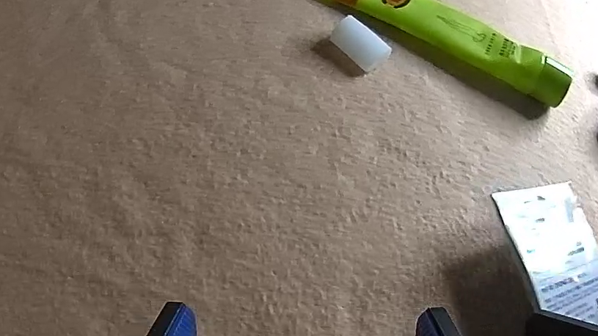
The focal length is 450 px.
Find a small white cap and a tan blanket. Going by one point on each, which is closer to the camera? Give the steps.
Small white cap: at (350, 37), depth: about 22.3 cm
Tan blanket: at (122, 120), depth: about 19.0 cm
Comparison: 19.0 < 22.3
Closer: tan blanket
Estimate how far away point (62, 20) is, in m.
0.214
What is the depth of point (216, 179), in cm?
18.4
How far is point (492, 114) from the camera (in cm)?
23.0
